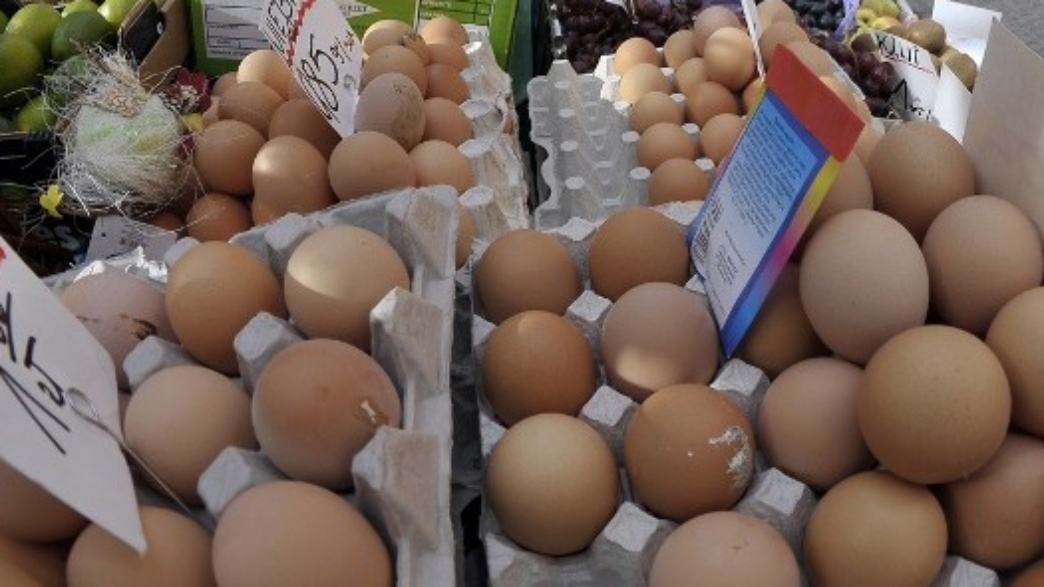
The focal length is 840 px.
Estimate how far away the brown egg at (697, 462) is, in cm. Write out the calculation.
Edge pixels: (684, 384), (684, 521)
Actual span ≈ 5.1 cm
Apparent span = 521 - 384 = 137 px
Distance from the camera = focal length * actual span / apparent span = 840 * 5.1 / 137 = 31.3 cm
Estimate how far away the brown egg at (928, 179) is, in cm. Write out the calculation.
Edge pixels: (889, 127), (961, 199)
Actual span ≈ 4.2 cm
Apparent span = sqrt((961 - 889)^2 + (199 - 127)^2) = 102 px
Distance from the camera = focal length * actual span / apparent span = 840 * 4.2 / 102 = 34.6 cm
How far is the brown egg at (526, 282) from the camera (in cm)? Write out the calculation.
Edge pixels: (473, 277), (580, 277)
Actual span ≈ 4.9 cm
Apparent span = 580 - 473 = 107 px
Distance from the camera = focal length * actual span / apparent span = 840 * 4.9 / 107 = 38.5 cm
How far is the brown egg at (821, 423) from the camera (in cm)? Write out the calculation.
Edge pixels: (816, 357), (816, 490)
Actual span ≈ 5.0 cm
Apparent span = 490 - 357 = 133 px
Distance from the camera = focal length * actual span / apparent span = 840 * 5.0 / 133 = 31.6 cm
